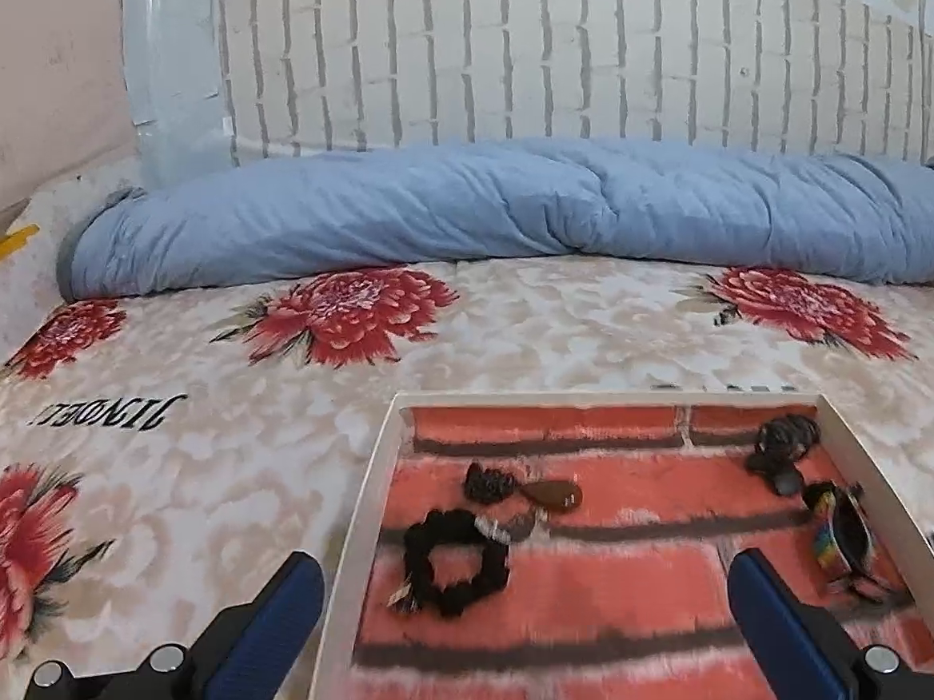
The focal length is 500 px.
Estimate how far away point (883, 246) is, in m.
0.601
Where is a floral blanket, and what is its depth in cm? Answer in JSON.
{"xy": [125, 483], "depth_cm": 30.1}
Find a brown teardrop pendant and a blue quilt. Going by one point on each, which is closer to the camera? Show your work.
Brown teardrop pendant: pixel (556, 495), depth: about 29.3 cm
Blue quilt: pixel (880, 220), depth: about 60.1 cm
Comparison: 29.3 < 60.1
Answer: brown teardrop pendant
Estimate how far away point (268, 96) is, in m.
0.826
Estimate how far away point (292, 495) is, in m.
0.299
